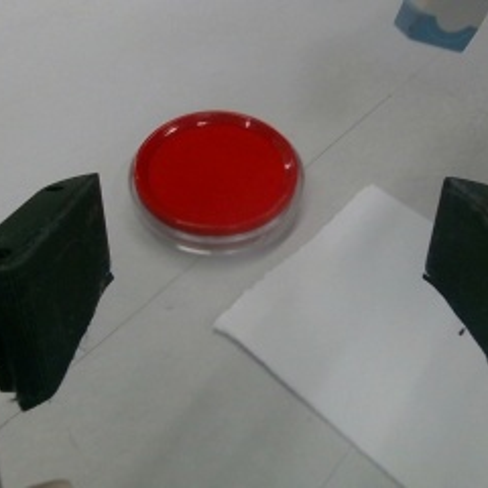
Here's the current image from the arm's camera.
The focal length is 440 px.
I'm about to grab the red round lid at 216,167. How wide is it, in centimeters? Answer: Roughly 7.5 cm.
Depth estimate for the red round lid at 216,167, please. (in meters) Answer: Roughly 0.207 m.
